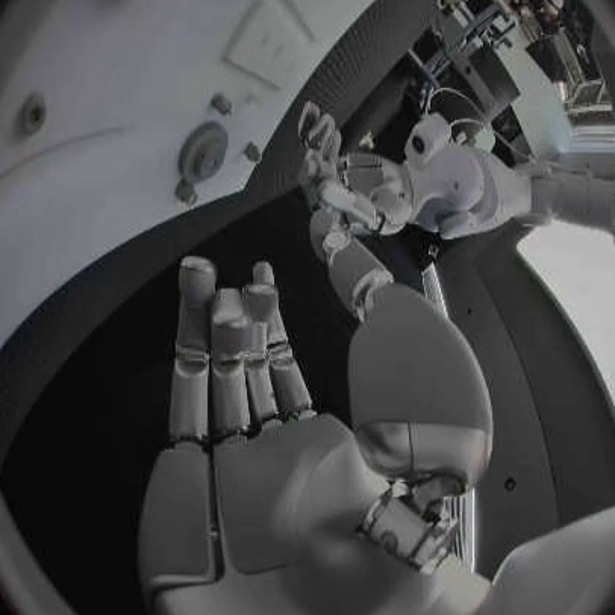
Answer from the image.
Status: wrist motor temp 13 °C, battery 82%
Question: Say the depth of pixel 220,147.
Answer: 17.7 centimeters

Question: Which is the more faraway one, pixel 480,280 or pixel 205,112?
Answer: pixel 480,280

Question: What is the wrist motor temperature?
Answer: 13 °C

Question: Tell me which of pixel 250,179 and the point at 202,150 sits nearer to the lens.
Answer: the point at 202,150

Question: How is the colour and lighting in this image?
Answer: The image is dim and nearly colourless, with bright patches at the right edge.

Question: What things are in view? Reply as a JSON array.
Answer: ["robot hand in the foreground", "second robot hand and arm", "white surface", "round grey disc", "small grey knobs"]

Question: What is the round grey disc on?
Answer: The white surface

